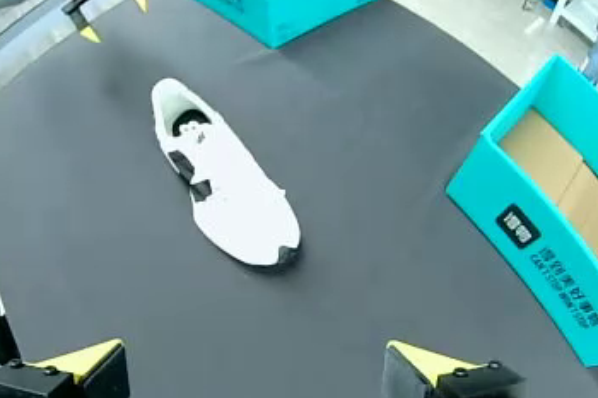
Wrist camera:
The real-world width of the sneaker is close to 96mm.
